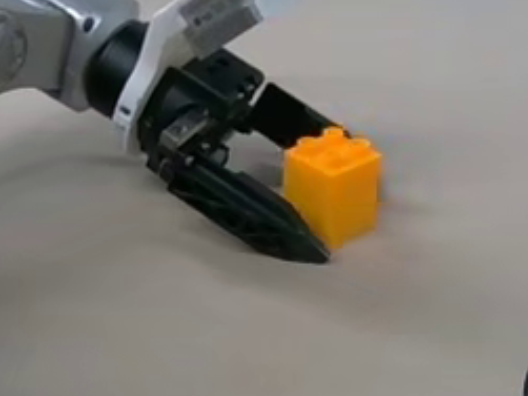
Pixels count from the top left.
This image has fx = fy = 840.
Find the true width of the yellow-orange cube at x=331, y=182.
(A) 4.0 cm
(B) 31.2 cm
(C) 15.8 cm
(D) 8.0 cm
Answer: (A)
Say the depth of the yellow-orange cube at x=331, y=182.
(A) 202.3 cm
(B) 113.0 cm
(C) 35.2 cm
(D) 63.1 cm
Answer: (C)
